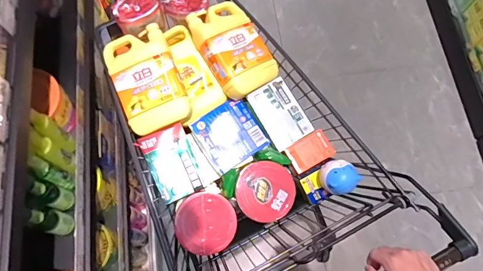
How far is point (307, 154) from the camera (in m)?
0.838
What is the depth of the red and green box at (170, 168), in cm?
84.3
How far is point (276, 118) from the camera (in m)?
0.850
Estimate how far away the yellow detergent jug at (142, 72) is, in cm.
82.3
